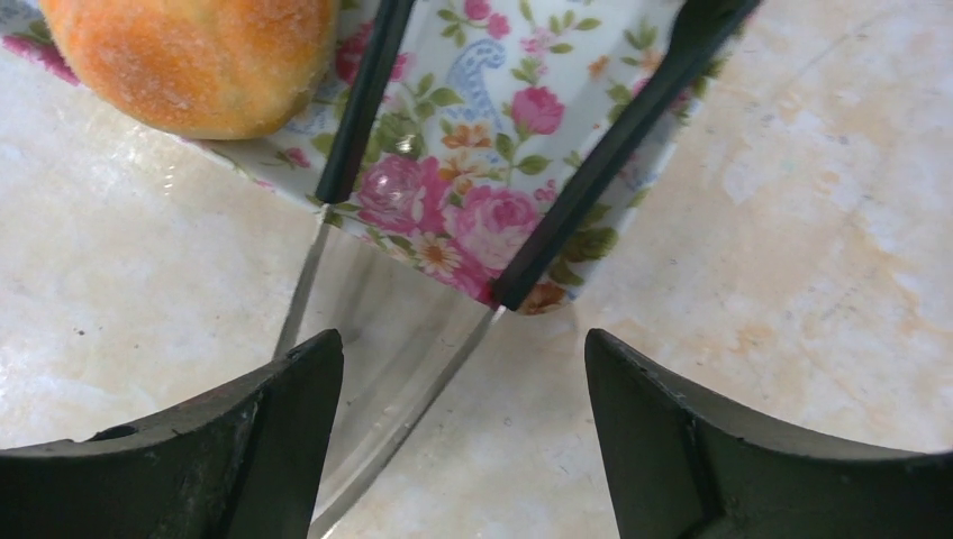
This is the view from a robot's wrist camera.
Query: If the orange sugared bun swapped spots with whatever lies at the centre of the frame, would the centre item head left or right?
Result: left
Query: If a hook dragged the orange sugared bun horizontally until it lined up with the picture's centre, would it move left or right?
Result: right
